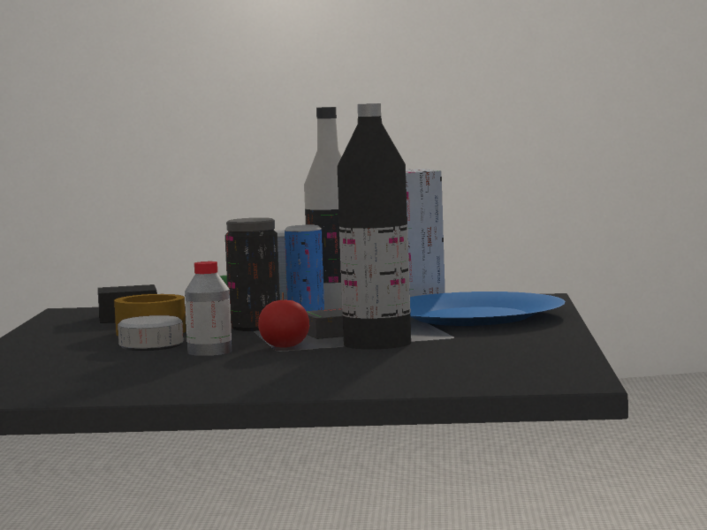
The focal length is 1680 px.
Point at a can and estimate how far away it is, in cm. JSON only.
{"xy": [305, 266], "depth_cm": 239.6}
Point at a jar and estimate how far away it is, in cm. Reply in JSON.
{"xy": [251, 269], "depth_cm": 231.5}
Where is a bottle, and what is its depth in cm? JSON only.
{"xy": [208, 312], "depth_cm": 213.7}
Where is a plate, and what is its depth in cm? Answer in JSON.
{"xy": [479, 307], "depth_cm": 244.8}
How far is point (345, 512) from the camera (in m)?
4.563
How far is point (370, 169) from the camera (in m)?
2.115
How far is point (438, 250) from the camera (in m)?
2.506
